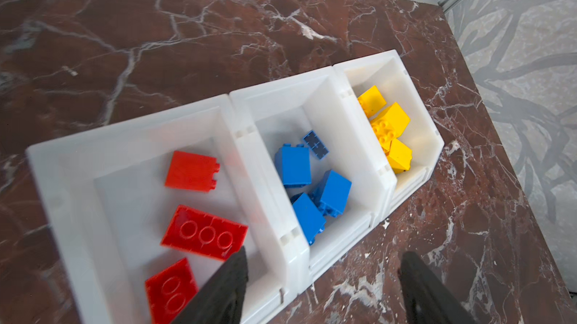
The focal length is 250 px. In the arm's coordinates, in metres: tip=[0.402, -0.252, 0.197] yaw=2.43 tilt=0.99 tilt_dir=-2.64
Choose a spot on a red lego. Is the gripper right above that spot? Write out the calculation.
Red lego: pixel (200, 233)
Going straight down, the gripper lands at: (234, 256)
Offset right in the image: about -0.036 m
Offset up in the image: about 0.018 m
Image right, in the arm's axes = (cos(yaw), sin(yaw)) = (cos(2.43), sin(2.43)) = (-0.757, 0.653)
Image up, in the arm's axes = (-sin(yaw), cos(yaw)) = (-0.653, -0.757)
Move = offset right * image right + offset up * image up = -0.036 * (-0.757, 0.653) + 0.018 * (-0.653, -0.757) = (0.015, -0.037) m
Target = tip + move = (0.402, -0.252) + (0.015, -0.037) = (0.417, -0.289) m
Distance to move = sqrt(0.015^2 + (-0.037)^2) = 0.040 m
Lined up (within 0.02 m)? 0.040 >= 0.02, so no
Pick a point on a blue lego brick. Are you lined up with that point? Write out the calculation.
Blue lego brick: pixel (331, 193)
Going straight down, the gripper lands at: (234, 256)
Offset right in the image: about 0.091 m
Offset up in the image: about 0.059 m
Image right, in the arm's axes = (cos(yaw), sin(yaw)) = (cos(2.43), sin(2.43)) = (-0.757, 0.653)
Image up, in the arm's axes = (-sin(yaw), cos(yaw)) = (-0.653, -0.757)
Move = offset right * image right + offset up * image up = 0.091 * (-0.757, 0.653) + 0.059 * (-0.653, -0.757) = (-0.107, 0.015) m
Target = tip + move = (0.402, -0.252) + (-0.107, 0.015) = (0.295, -0.237) m
Distance to move = sqrt((-0.107)^2 + 0.015^2) = 0.108 m
Lined up (within 0.02 m)? 0.108 >= 0.02, so no
